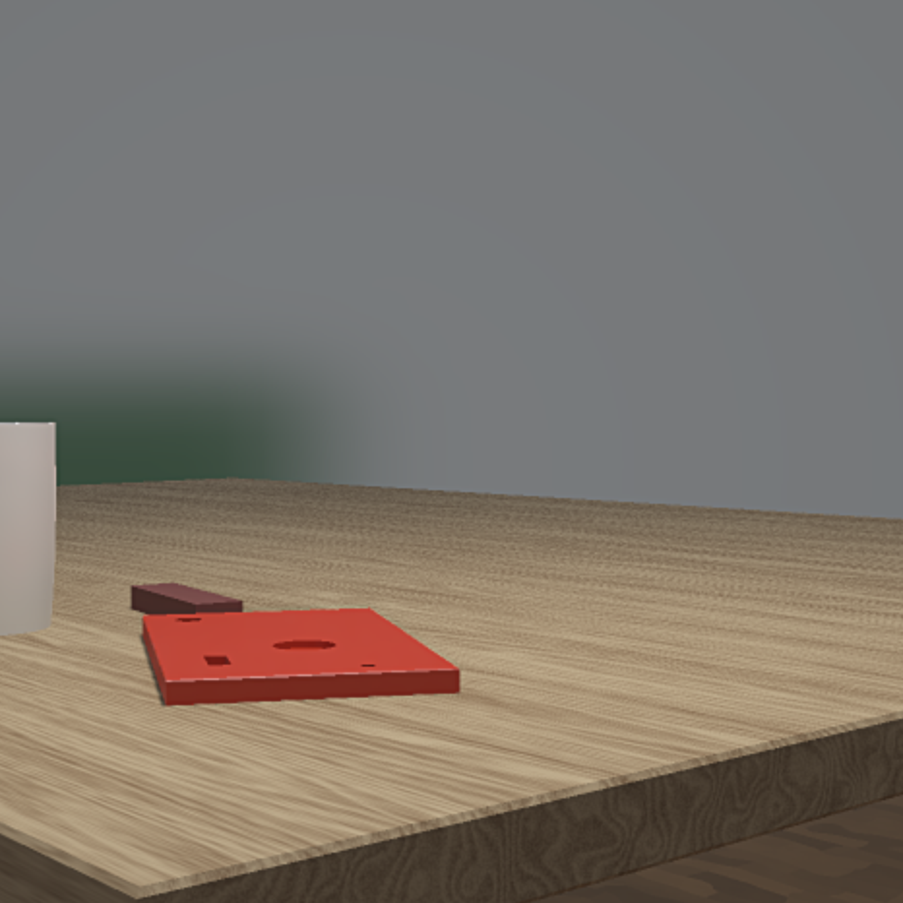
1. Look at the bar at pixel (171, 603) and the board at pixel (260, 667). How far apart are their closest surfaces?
0.3 inches
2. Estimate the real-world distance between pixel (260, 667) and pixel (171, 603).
7.8 inches
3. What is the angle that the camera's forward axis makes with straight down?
88°
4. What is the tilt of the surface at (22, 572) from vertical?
3°
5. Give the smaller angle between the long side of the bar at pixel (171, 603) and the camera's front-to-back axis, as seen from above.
32°
